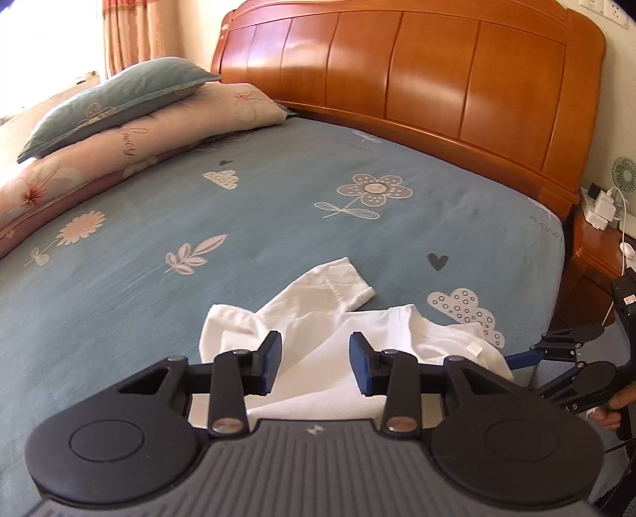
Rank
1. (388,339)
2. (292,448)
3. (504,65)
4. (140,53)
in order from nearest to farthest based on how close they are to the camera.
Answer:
(292,448), (388,339), (504,65), (140,53)

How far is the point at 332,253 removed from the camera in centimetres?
47.7

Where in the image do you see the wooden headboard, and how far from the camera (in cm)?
(417, 84), 72.6 cm

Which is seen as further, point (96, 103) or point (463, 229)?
point (96, 103)

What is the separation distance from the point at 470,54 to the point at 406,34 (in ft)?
0.719

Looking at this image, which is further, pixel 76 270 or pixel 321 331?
pixel 76 270

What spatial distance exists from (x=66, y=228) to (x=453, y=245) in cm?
89.8

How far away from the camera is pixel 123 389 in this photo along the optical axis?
0.227ft

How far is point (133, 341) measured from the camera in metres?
0.349

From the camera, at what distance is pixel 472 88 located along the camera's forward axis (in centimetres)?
62.3

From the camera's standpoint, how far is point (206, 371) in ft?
0.297

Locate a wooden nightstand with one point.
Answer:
[600,243]

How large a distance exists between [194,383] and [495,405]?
91mm

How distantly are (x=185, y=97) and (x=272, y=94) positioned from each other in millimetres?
450

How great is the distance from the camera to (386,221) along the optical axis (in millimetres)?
546

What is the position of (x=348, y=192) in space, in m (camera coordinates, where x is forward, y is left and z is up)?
(0.632, -0.072, 0.167)

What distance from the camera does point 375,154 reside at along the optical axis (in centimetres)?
78.7

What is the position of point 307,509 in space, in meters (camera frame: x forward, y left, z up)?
(0.038, 0.001, -0.041)

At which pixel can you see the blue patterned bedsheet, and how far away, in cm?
[278,223], 54.4 cm

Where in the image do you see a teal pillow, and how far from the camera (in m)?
(115,102), 0.660 m

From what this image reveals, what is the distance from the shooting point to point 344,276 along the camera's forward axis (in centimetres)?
42.9
